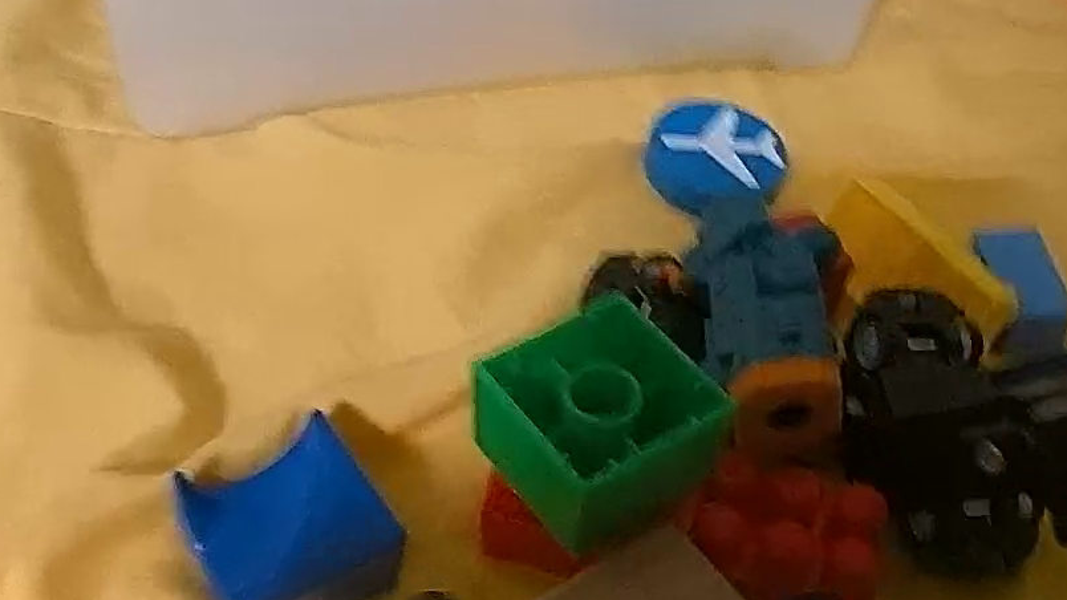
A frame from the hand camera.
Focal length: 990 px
Tap the blue arch block at (289, 538) on its right side, camera view. Does the blue arch block at (289, 538) end up closer or farther, relative to the green brick at (601, 418)?
=> farther
Which horizontal direction in the camera image points from the blue arch block at (289, 538) toward the green brick at (601, 418): right or left?
=> right
Once the picture is rotated 180 degrees, which would have the smaller top-origin y pixel value, the green brick at (601, 418) or the blue arch block at (289, 538)?
=> the blue arch block
